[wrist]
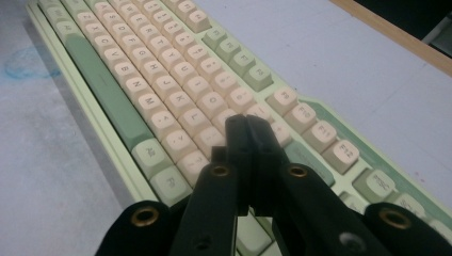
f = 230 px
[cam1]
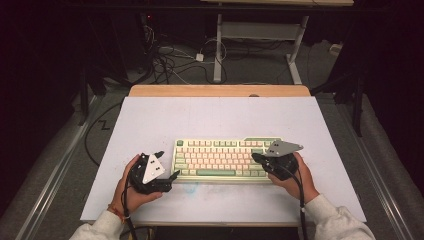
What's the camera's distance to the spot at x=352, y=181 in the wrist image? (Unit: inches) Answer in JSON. {"estimate_in": 5.9}
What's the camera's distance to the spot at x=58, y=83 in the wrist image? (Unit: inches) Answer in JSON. {"estimate_in": 7.7}
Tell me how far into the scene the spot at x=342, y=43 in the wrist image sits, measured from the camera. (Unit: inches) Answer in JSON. {"estimate_in": 11.7}
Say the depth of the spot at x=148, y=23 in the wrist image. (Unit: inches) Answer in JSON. {"estimate_in": 8.3}
